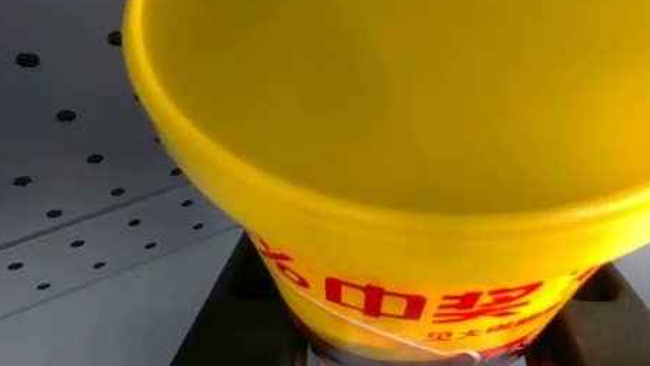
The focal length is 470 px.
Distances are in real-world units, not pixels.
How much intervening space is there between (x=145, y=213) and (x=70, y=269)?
44 mm

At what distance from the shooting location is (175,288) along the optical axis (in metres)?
0.248

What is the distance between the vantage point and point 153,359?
22.7 cm

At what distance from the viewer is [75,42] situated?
173mm

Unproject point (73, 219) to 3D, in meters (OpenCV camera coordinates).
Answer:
(-0.114, 0.017, 0.226)

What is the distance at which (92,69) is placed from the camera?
0.600 ft

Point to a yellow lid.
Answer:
(457,99)

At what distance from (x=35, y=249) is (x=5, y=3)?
0.116m

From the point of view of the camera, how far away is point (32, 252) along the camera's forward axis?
226 millimetres

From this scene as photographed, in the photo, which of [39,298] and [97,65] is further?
[39,298]

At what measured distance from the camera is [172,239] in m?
0.255

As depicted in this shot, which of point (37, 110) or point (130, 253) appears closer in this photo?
point (37, 110)

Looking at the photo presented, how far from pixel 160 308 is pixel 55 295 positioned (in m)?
0.052

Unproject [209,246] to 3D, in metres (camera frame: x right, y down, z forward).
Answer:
(-0.062, 0.035, 0.261)

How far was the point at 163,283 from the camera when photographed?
249 mm

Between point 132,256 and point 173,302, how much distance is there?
0.033 meters

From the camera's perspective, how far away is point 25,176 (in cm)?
20.2
